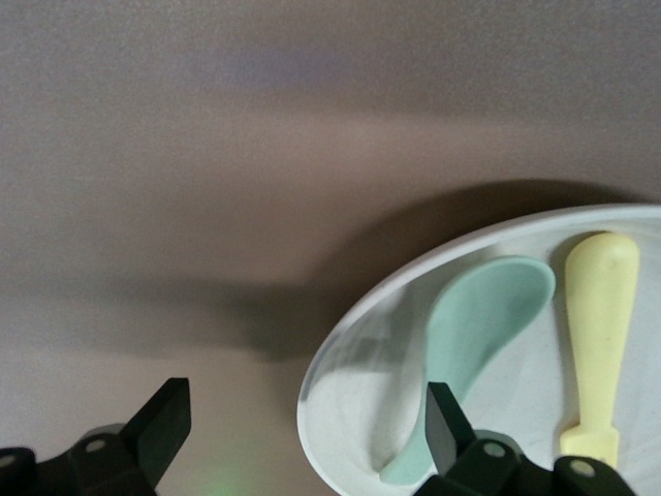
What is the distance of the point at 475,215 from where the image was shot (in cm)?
13.5

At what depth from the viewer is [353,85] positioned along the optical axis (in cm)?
11.4

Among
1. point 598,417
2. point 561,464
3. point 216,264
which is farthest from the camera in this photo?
point 598,417

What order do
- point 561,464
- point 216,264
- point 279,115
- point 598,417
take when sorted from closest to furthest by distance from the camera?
point 561,464 → point 279,115 → point 216,264 → point 598,417

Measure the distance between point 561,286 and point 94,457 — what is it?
0.519 feet

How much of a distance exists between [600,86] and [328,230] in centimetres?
9.1

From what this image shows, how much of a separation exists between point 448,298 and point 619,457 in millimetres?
144

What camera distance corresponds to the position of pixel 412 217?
13.6 cm

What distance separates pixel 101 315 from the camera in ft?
0.55

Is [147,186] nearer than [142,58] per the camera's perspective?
No

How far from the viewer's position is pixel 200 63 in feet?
0.37

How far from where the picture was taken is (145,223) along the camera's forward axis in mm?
141

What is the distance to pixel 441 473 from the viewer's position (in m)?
0.13

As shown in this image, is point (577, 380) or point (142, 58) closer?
point (142, 58)

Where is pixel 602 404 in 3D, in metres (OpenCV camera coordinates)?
(0.117, 0.066, 0.172)

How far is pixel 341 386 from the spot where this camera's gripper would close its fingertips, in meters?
0.02

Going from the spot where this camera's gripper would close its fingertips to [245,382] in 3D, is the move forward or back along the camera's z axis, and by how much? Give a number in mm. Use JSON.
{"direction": "forward", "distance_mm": 24}

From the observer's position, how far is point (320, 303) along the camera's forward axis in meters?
0.16

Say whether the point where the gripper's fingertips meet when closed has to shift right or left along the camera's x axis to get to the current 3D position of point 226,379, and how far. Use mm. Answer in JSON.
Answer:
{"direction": "left", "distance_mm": 40}

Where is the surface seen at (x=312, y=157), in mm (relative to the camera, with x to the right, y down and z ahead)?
(-7, -30, 126)

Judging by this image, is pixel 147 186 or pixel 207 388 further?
pixel 207 388

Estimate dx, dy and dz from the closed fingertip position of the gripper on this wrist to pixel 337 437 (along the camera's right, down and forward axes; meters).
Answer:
(0.012, 0.023, 0.020)

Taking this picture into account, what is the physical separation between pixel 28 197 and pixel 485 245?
15.4 cm

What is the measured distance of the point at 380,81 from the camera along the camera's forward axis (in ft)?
0.37

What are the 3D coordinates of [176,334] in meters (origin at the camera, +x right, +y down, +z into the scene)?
(-0.068, 0.035, 0.172)

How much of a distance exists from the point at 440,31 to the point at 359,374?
130 millimetres

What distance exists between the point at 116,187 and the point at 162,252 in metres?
0.03
